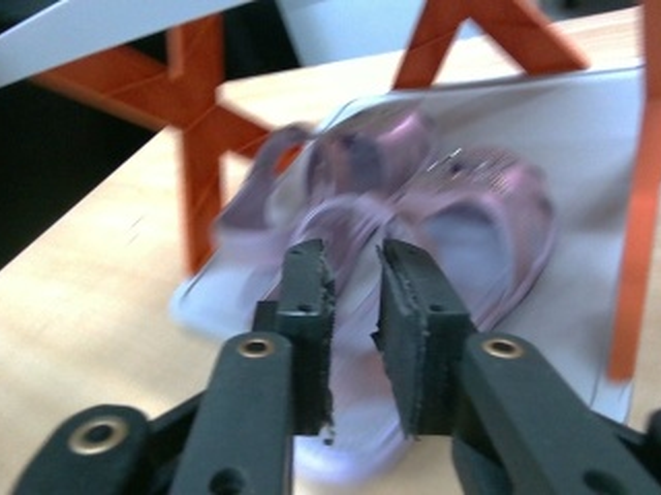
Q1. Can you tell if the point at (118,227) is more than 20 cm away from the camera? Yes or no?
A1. Yes.

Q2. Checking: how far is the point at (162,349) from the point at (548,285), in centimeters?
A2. It comes to 21.3 cm.

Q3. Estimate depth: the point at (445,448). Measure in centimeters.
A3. I'd estimate 16.8 cm.

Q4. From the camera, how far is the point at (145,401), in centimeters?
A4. Roughly 24.2 cm.

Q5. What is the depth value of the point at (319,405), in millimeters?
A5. Approximately 80 mm.

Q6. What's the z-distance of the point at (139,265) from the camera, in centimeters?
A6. Maybe 35.1 cm.

